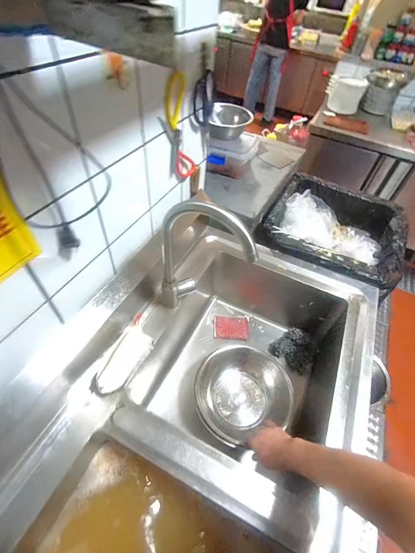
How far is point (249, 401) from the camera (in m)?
0.712
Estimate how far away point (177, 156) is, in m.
0.633
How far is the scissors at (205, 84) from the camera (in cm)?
62.2
